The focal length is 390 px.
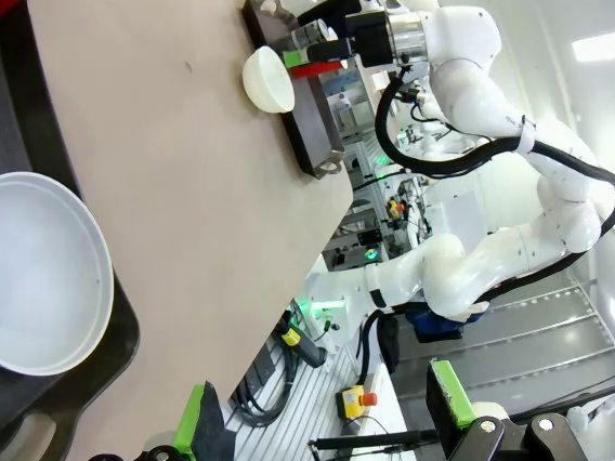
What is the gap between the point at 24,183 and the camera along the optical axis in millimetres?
188

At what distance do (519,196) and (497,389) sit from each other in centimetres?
192.2

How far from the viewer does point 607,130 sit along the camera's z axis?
8.945 feet

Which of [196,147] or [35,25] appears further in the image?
[196,147]

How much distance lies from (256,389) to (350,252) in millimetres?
1929

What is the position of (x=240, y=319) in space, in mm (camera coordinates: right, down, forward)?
(-78, 105, 447)

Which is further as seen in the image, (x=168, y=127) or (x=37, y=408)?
(x=168, y=127)

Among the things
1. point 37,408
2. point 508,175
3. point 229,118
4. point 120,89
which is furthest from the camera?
point 508,175

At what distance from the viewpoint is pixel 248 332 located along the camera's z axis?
0.453 meters

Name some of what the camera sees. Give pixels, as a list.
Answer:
- ceiling lamp (604, 44)

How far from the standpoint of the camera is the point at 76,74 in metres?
0.304

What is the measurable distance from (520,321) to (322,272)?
10.433ft

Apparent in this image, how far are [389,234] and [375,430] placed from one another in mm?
1527

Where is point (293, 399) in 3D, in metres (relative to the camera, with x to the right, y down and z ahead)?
(-0.026, 0.345, 0.751)

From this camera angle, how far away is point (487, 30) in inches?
18.65

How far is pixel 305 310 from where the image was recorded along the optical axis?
0.861 metres

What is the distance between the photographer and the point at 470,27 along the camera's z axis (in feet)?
1.566

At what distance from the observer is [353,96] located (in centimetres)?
223.5
